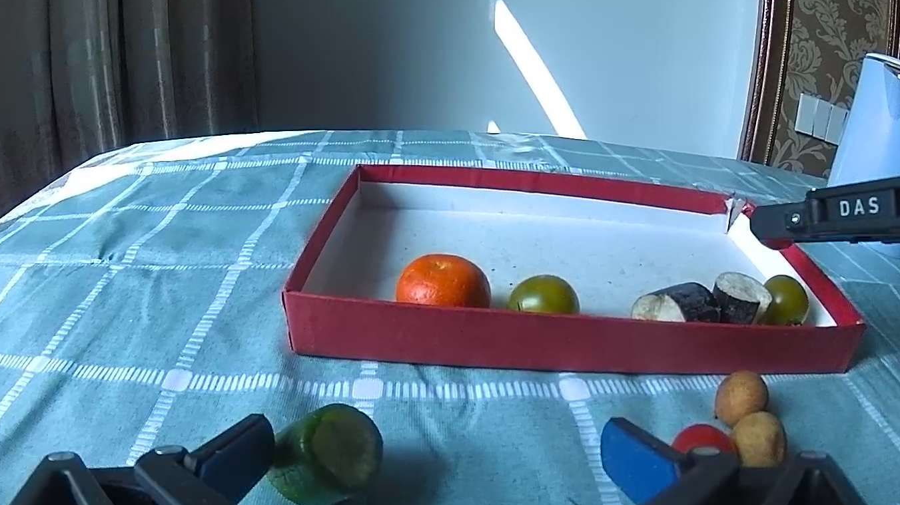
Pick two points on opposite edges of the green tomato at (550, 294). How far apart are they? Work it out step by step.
Actual size ~ 3.0 cm
Edge pixels: (512, 291), (576, 296)
Apparent size = sqrt((576 - 512)**2 + (296 - 291)**2) = 64 px
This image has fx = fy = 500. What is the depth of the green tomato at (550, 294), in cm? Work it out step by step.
Distance = focal length * actual size / apparent size = 500 * 3.0 / 64 = 23.4 cm
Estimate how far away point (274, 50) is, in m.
1.124
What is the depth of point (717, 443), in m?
0.159
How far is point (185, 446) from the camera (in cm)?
17.1
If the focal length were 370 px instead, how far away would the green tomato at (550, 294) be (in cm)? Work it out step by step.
Distance = focal length * actual size / apparent size = 370 * 3.0 / 64 = 17.3 cm
